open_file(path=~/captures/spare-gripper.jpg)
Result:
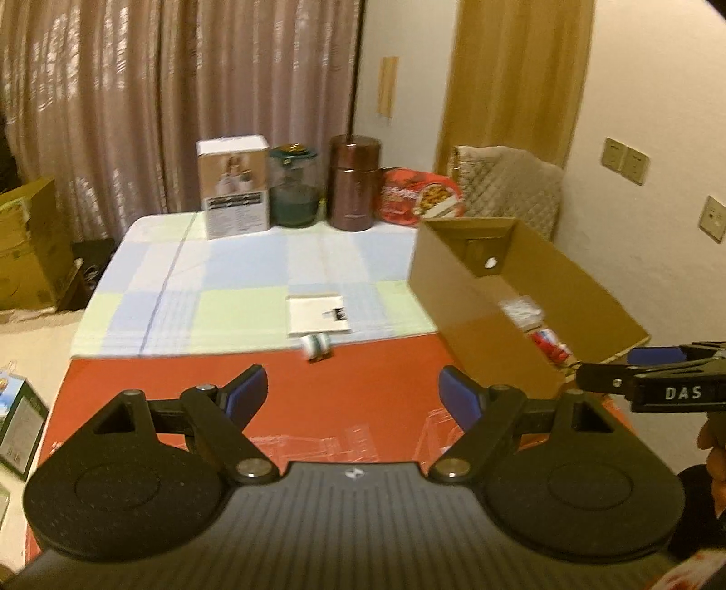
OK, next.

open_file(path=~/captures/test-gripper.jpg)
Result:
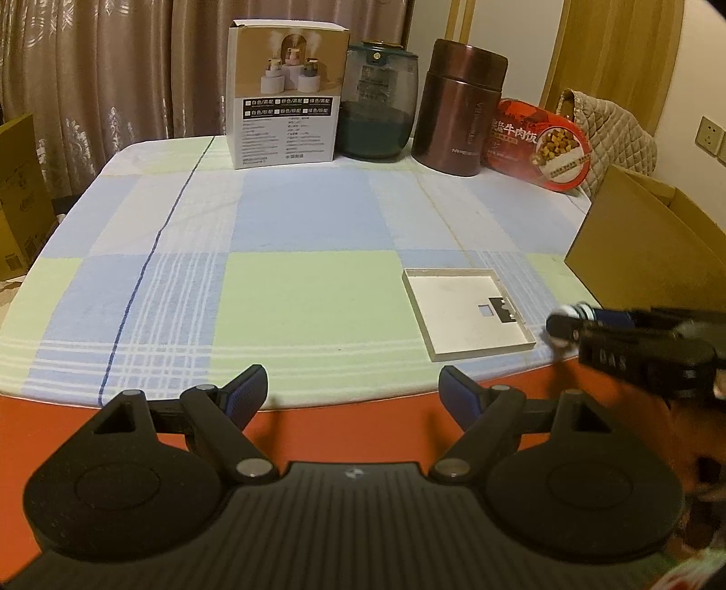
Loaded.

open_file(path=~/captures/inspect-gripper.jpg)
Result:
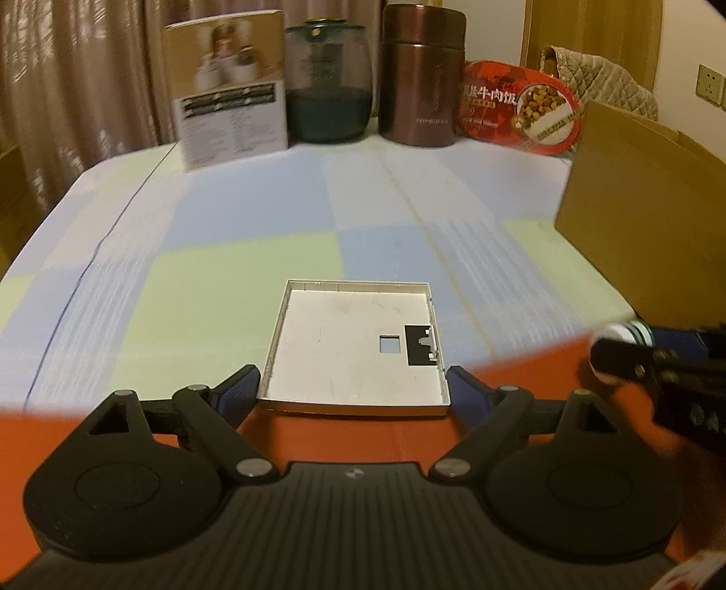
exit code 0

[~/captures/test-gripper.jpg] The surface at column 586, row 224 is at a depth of 292 mm.
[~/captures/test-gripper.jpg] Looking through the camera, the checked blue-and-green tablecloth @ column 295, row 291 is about 248 mm away.
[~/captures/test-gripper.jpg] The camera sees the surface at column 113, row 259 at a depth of 242 mm.
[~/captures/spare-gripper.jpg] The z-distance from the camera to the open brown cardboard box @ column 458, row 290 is 423 mm.
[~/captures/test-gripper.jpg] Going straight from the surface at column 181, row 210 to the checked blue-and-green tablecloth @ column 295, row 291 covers 164 mm.
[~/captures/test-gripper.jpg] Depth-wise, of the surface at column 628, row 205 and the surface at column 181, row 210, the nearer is the surface at column 628, row 205.
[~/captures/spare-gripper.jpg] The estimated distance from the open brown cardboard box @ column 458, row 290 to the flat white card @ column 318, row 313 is 207 mm.
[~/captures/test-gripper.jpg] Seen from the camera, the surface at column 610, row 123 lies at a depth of 512 mm.
